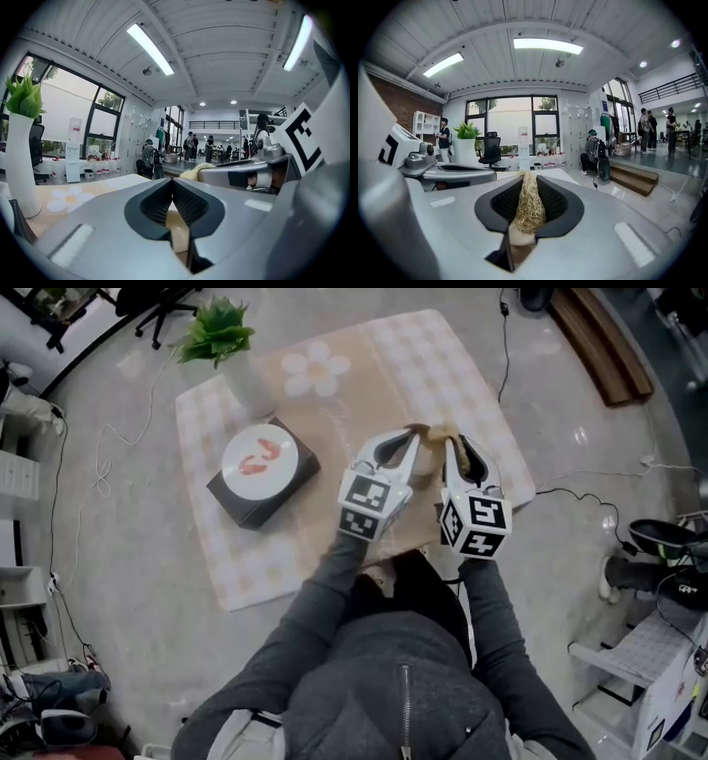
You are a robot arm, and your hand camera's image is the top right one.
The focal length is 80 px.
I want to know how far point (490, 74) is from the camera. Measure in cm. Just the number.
190.8
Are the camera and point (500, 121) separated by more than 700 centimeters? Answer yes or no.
no
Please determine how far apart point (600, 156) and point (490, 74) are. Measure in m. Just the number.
3.521
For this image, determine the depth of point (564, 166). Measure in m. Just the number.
2.340
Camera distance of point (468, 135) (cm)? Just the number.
34.2
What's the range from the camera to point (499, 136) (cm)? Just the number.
272.9
